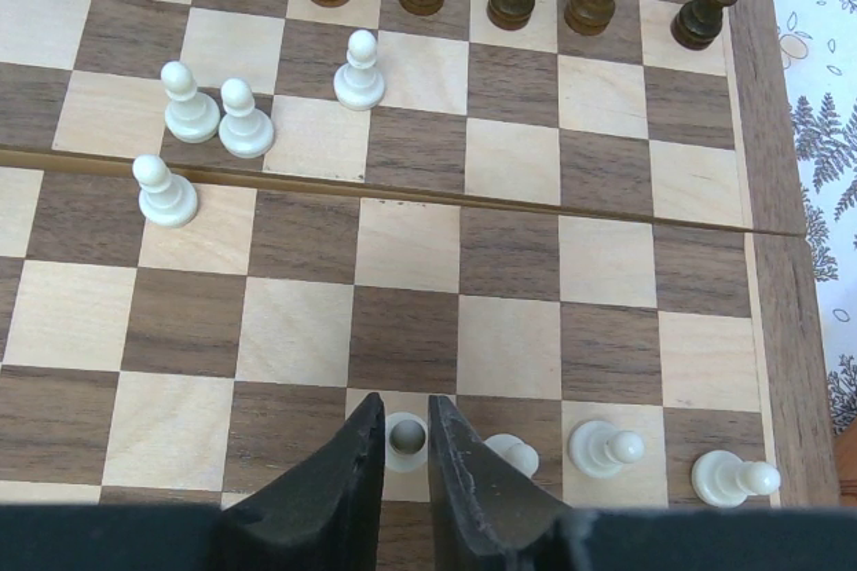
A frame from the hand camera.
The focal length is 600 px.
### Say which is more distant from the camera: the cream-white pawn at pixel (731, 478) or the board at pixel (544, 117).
The board.

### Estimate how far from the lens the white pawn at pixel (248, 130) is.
0.172 m.

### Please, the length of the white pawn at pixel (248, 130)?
0.022 m.

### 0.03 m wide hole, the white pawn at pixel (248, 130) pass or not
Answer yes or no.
Yes.

